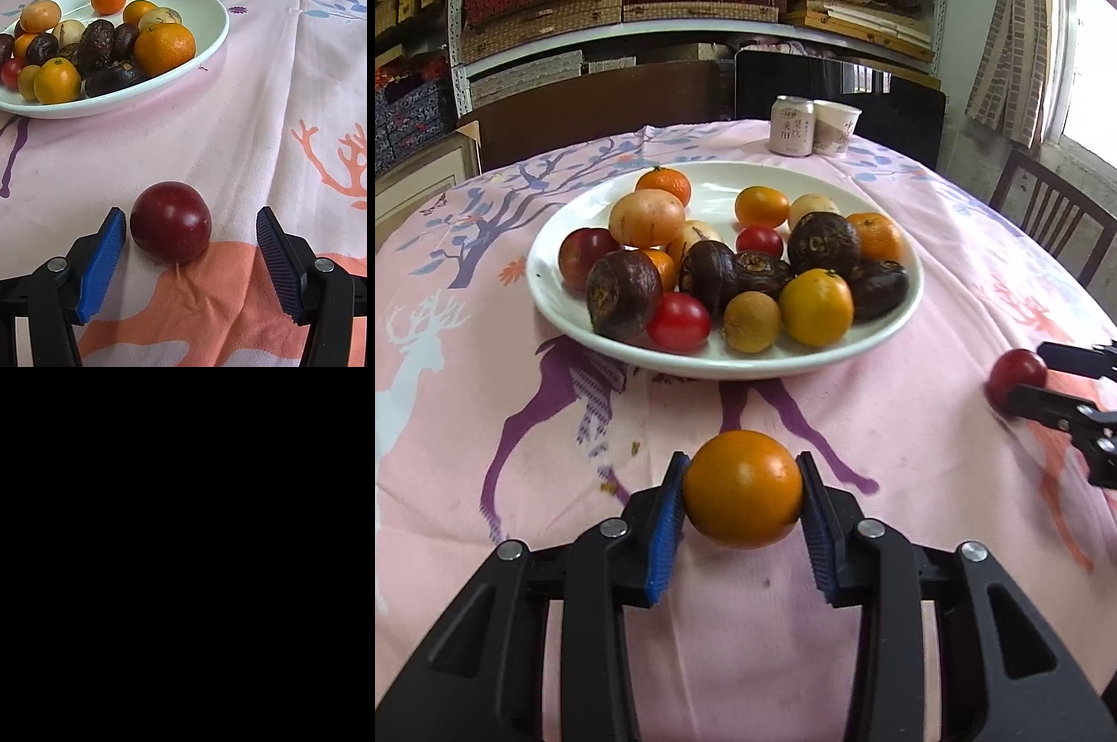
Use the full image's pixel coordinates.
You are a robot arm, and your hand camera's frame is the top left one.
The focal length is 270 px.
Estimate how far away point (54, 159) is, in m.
0.169
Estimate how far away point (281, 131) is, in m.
0.179
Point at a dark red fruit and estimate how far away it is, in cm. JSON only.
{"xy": [171, 222], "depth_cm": 10.8}
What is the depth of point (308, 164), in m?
0.160
